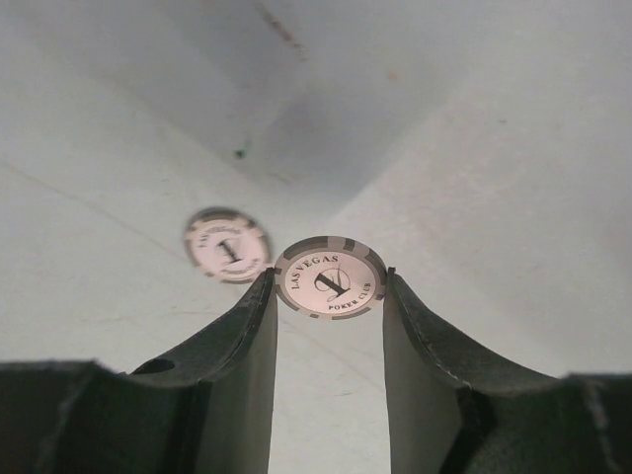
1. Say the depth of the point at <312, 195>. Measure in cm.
Approx. 18 centimeters.
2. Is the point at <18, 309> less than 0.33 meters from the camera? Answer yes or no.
Yes.
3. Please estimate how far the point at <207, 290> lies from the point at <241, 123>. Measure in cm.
Approx. 9 centimeters.
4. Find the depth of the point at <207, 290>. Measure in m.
Approx. 0.22 meters.
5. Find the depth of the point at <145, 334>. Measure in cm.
Approx. 24 centimeters.
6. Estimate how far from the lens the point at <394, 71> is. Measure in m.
Approx. 0.14 meters.
